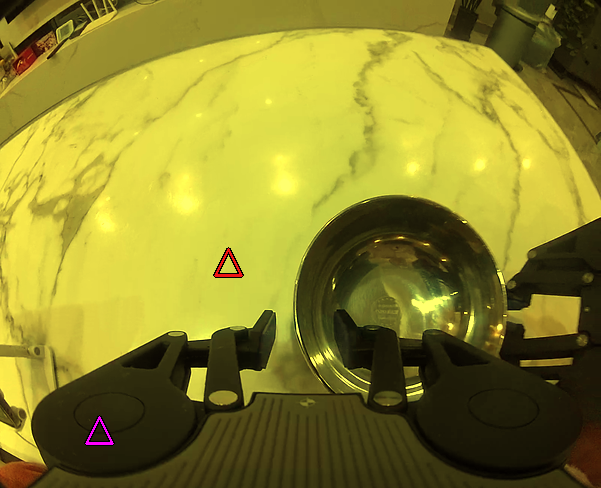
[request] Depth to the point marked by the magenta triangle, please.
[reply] I'd say 37 mm.
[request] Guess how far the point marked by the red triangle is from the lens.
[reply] Estimated at 227 mm.
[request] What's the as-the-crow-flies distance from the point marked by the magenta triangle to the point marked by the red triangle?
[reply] They're about 193 mm apart.
